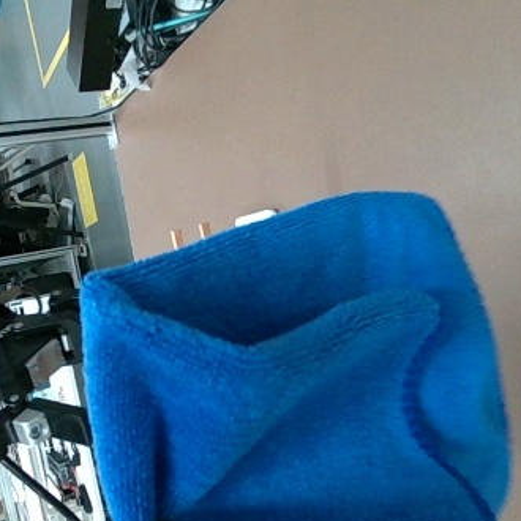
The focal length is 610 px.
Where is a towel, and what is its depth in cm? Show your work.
Pixel: (296, 406)
Edges: (102, 488), (505, 417)
Size in the image = sqrt((505 - 102)**2 + (488 - 417)**2) = 409 px
Real size ~ 10.3 cm
Distance from the camera = focal length * real size / size in the image = 610 * 10.3 / 409 = 15.4 cm
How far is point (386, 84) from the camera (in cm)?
66.0
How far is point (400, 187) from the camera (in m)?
0.675
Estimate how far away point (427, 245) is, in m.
0.153
